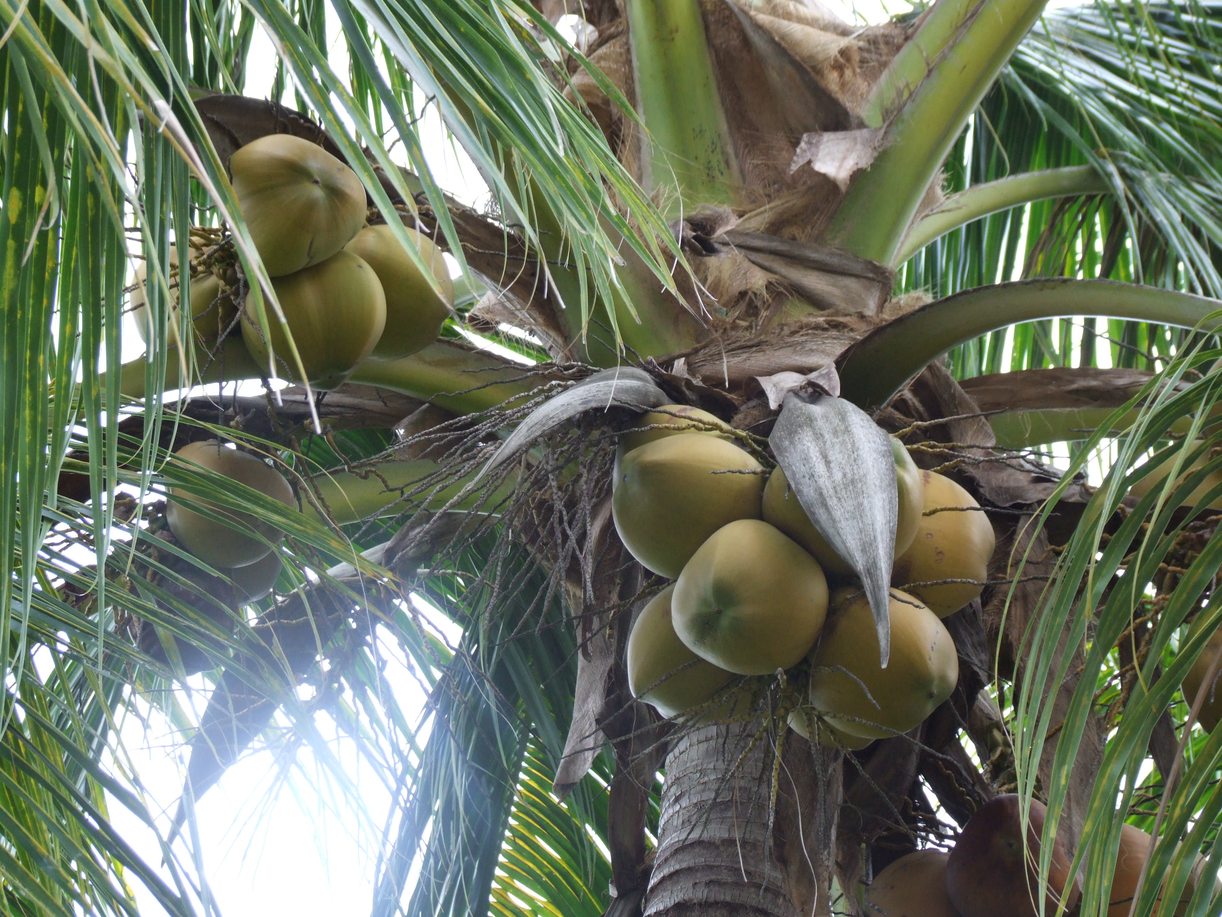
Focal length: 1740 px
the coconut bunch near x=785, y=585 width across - 48 cm.
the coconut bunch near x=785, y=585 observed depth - 211 cm.
